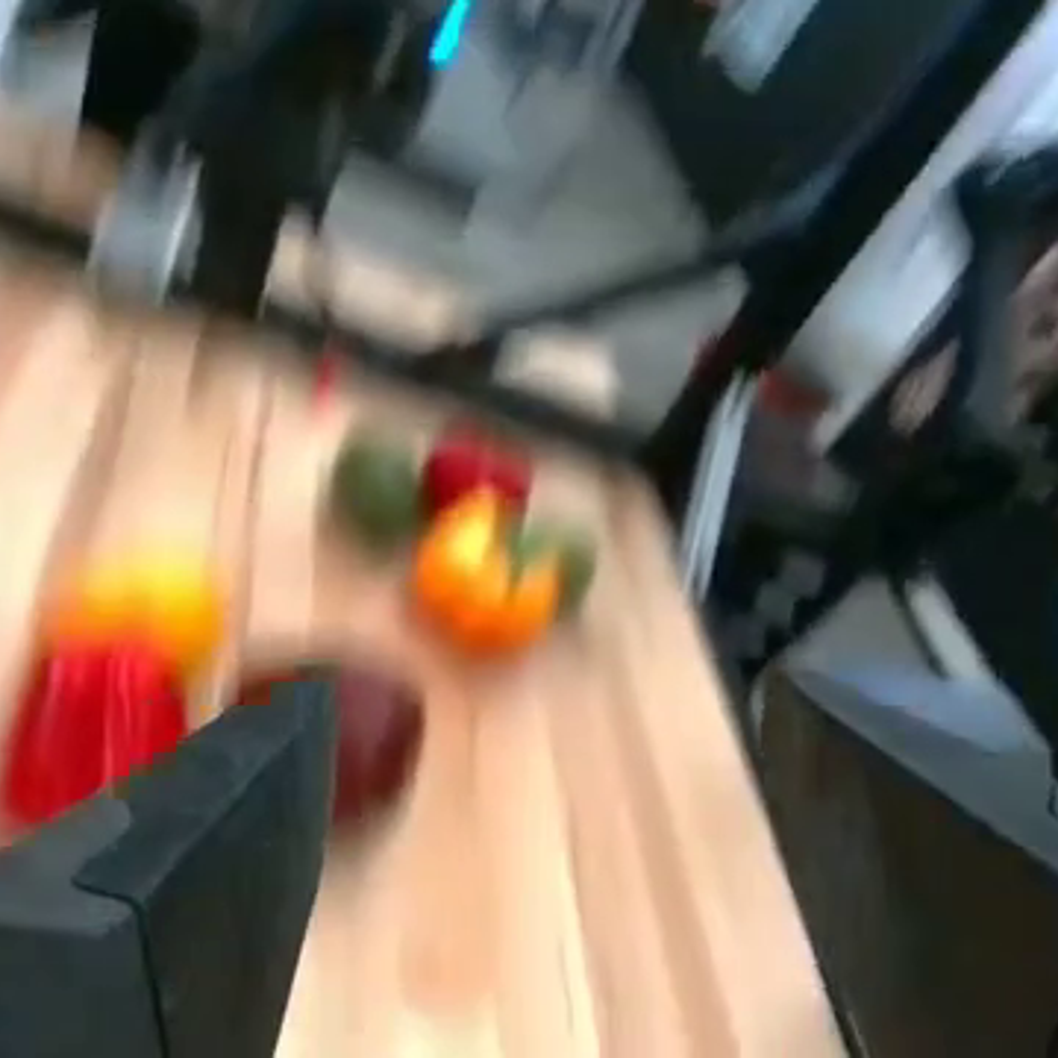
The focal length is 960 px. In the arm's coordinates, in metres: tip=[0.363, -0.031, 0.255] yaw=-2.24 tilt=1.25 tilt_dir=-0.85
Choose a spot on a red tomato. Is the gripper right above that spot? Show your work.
Red tomato: at (101, 706)
Going straight down, the gripper lands: below the image
Error right in the image ≈ -0.041 m
Error up in the image ≈ 0.134 m
Image right, in the arm's axes = (cos(yaw), sin(yaw)) = (cos(-2.24), sin(-2.24)) = (-0.620, -0.784)
Image up, in the arm's axes = (-sin(yaw), cos(yaw)) = (0.784, -0.620)
Move = error right × image right + error up × image up = -0.041 × (-0.620, -0.784) + 0.134 × (0.784, -0.620) = (0.130, -0.051) m
New position = tip + move = (0.363, -0.031) + (0.130, -0.051) = (0.493, -0.082) m
Distance to move = √(0.130² + (-0.051)²) = 0.140 m
Lined up (within 0.02 m)? 0.140 ≥ 0.02, so no
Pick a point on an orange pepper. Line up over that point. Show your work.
Orange pepper: at (489, 589)
Going straight down, the gripper lands: below the image
Error right in the image ≈ 0.124 m
Error up in the image ≈ 0.289 m
Image right, in the arm's axes = (cos(yaw), sin(yaw)) = (cos(-2.24), sin(-2.24)) = (-0.620, -0.784)
Image up, in the arm's axes = (-sin(yaw), cos(yaw)) = (0.784, -0.620)
Move = error right × image right + error up × image up = 0.124 × (-0.620, -0.784) + 0.289 × (0.784, -0.620) = (0.150, -0.276) m
New position = tip + move = (0.363, -0.031) + (0.150, -0.276) = (0.513, -0.307) m
Distance to move = √(0.150² + (-0.276)²) = 0.314 m
Lined up already (within 0.02 m)? 0.314 ≥ 0.02, so no
